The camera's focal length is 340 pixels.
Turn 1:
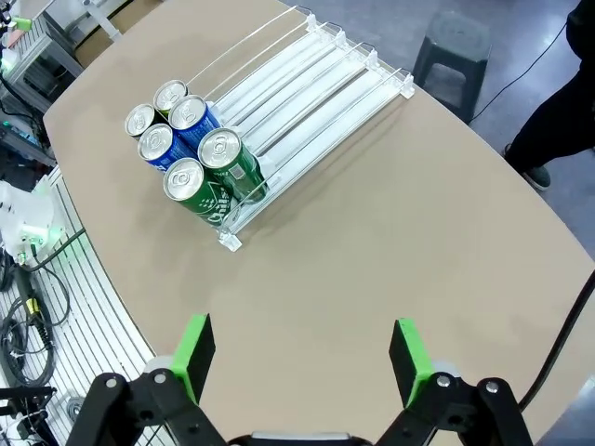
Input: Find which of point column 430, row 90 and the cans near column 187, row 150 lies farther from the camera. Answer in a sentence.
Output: It would be point column 430, row 90.
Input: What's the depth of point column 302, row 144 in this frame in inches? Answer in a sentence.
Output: The camera is 19.4 inches from point column 302, row 144.
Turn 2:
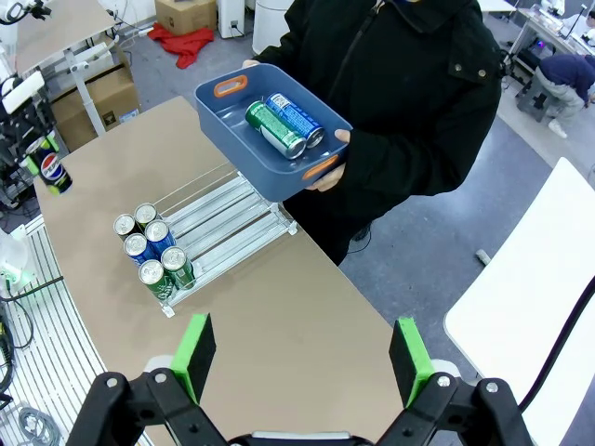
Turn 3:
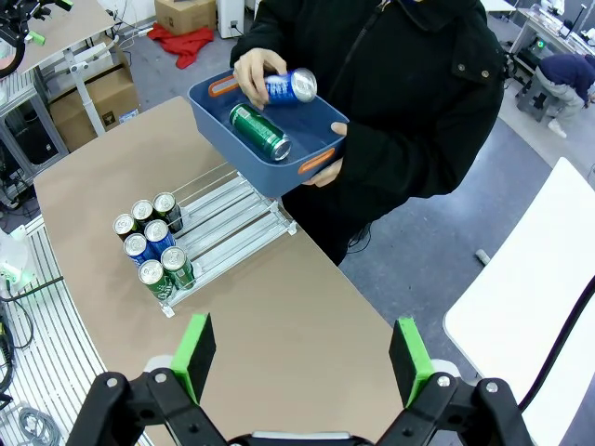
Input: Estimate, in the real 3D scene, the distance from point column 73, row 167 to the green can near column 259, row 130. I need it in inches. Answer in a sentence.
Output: That's roughly 27.6 inches.
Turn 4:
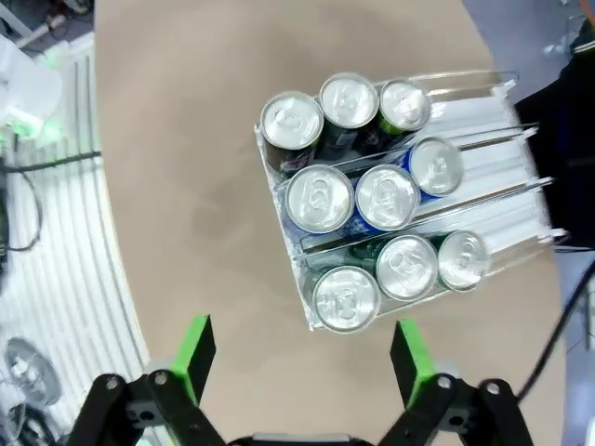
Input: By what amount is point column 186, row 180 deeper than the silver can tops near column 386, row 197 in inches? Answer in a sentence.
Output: My estimate is 5.3 inches.
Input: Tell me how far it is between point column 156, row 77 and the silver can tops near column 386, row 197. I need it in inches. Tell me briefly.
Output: Roughly 13.5 inches in a straight line.
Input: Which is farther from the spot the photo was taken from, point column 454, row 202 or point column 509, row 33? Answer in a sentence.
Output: Point column 509, row 33 is the more distant one.
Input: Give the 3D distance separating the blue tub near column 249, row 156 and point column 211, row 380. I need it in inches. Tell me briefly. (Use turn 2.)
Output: Just about 18.6 inches.
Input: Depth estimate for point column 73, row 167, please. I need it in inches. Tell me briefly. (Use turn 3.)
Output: Approximately 34.8 inches.
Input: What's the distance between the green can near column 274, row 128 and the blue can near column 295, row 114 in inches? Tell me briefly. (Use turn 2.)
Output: ~2.2 inches
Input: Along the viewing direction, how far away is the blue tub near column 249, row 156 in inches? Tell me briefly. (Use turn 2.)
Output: Approximately 21.5 inches.
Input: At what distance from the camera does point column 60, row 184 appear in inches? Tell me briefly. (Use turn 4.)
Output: 19.7 inches, roughly.
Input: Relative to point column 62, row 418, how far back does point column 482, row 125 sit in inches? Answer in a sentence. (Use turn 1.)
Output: Point column 482, row 125 sits 29.9 inches further back.
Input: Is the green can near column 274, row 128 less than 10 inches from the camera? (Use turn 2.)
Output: no
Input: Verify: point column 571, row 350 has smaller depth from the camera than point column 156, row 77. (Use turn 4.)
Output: no
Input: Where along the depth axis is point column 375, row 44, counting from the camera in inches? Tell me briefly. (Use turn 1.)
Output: 61.3 inches.
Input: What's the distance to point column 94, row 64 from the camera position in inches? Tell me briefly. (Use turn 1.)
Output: Around 26.4 inches.
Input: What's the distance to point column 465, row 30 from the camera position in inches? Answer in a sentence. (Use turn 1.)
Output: That's 40.3 inches.
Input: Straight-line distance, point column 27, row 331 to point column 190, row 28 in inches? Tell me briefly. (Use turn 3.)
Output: 112.7 inches or so.
